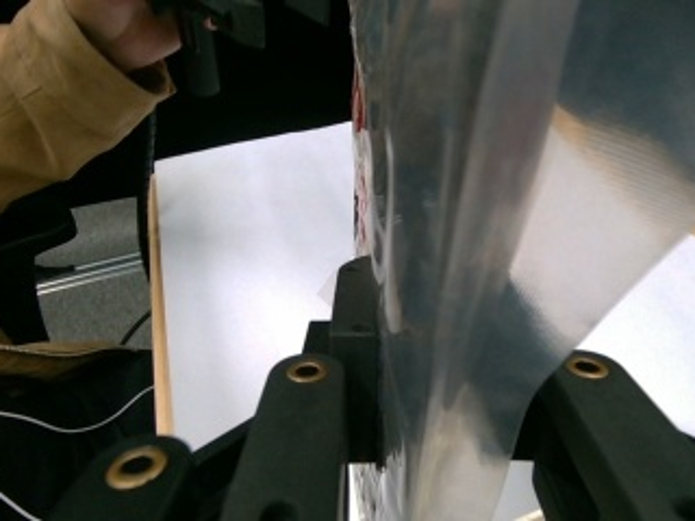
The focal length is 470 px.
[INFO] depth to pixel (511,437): 0.07 metres
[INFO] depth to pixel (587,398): 0.07 metres
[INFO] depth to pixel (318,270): 0.45 metres
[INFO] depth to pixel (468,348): 0.06 metres
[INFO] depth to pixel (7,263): 0.49 metres
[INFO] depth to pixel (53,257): 1.51 metres
